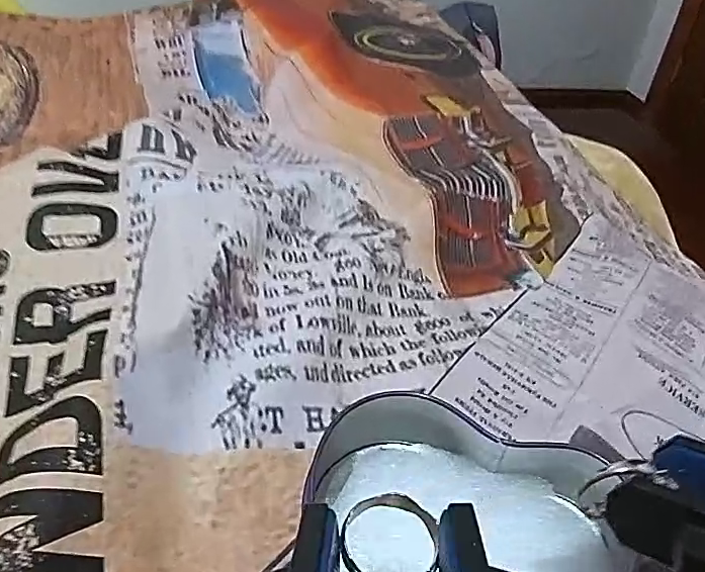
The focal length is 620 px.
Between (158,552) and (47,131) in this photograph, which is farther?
(47,131)

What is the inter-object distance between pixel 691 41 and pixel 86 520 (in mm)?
2165

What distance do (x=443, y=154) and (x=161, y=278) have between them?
0.25m

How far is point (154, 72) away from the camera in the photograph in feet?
1.80

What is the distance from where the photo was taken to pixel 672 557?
113 mm

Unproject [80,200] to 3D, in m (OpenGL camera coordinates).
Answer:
(-0.119, 0.040, -0.255)

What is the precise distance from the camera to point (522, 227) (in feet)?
1.16

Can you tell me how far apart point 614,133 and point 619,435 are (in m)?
1.96

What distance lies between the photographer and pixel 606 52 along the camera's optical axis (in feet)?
6.17

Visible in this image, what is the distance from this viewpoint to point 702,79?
173.4cm

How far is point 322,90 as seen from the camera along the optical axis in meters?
0.50

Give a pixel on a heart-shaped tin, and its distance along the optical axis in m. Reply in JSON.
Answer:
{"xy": [440, 408], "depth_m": 0.186}

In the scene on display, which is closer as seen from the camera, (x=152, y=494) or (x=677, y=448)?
(x=677, y=448)

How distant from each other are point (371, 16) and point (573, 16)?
1.39 m

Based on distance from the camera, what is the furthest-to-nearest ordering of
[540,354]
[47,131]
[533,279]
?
[47,131] → [533,279] → [540,354]

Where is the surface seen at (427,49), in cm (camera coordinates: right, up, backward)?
(7.1, 23.9, -58.9)

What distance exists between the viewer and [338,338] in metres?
0.24

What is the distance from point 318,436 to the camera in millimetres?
208
